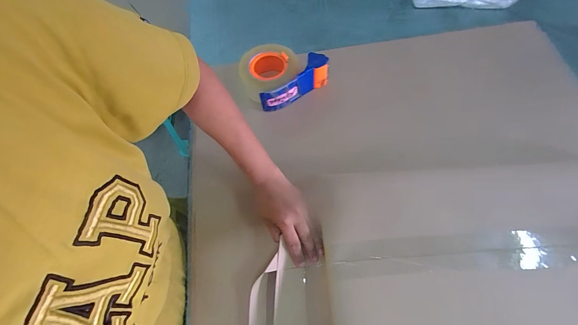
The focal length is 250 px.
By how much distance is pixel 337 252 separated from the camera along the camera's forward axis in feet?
1.17

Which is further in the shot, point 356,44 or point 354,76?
point 356,44

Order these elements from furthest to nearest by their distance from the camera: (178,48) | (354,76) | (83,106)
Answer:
(354,76) → (178,48) → (83,106)

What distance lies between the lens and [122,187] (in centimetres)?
21.1

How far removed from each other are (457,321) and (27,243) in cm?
42.7

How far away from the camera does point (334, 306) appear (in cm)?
35.7

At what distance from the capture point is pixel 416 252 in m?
0.35

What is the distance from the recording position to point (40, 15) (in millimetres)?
163

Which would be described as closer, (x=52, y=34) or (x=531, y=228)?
(x=52, y=34)

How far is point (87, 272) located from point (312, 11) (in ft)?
2.29

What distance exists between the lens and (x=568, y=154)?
40.4cm

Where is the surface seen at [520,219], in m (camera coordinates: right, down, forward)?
(0.339, 0.084, 0.374)

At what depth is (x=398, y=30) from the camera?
2.019 feet

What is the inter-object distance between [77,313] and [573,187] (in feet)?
2.04

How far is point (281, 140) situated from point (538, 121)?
17.18 inches

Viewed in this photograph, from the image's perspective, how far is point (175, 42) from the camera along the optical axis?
0.28m

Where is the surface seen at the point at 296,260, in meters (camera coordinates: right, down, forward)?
(0.011, 0.143, 0.371)

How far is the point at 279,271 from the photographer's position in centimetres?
36.3

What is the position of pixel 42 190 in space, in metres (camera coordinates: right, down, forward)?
(-0.159, 0.018, 0.164)

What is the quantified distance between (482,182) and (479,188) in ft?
0.04

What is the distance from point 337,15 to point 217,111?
47.4cm

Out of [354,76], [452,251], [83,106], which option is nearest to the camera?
[83,106]
